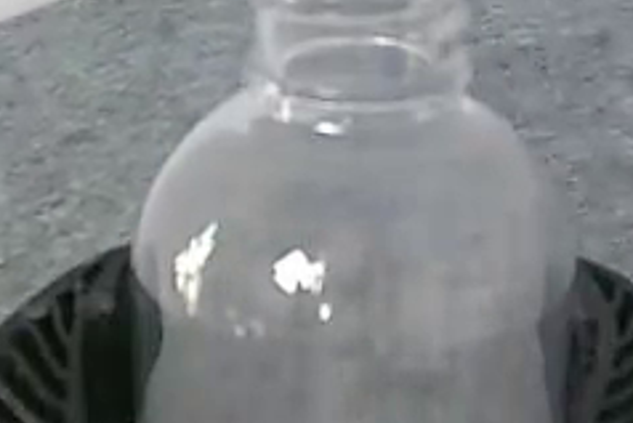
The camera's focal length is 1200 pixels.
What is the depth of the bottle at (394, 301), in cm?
12.1
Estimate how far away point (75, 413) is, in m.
0.106
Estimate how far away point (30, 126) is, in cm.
41.3
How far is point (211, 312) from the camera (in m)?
0.115
